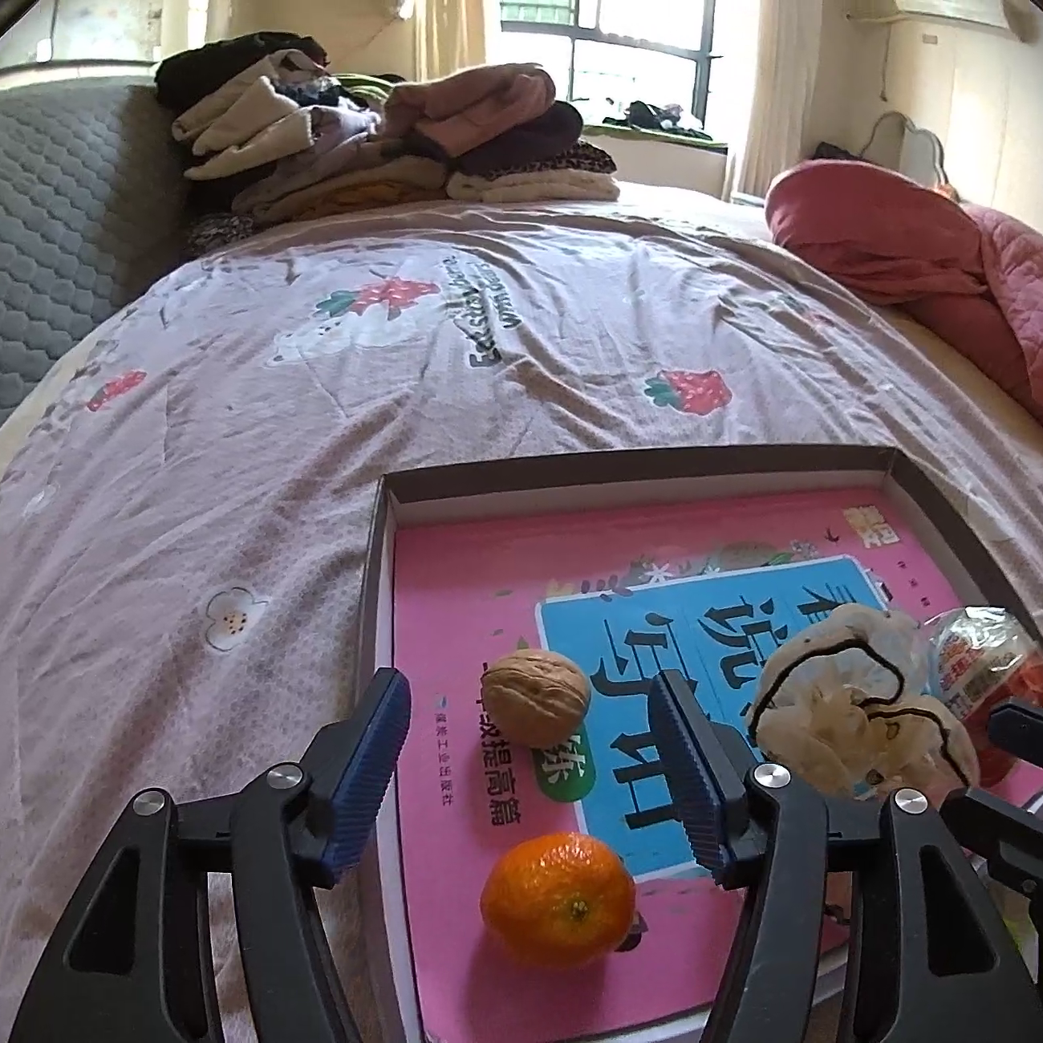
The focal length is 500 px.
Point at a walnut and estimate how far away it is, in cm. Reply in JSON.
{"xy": [534, 693], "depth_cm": 14.6}
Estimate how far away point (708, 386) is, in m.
0.330
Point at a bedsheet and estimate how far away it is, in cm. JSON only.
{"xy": [138, 614], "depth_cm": 17.6}
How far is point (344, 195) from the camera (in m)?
0.799
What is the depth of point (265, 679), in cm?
16.7
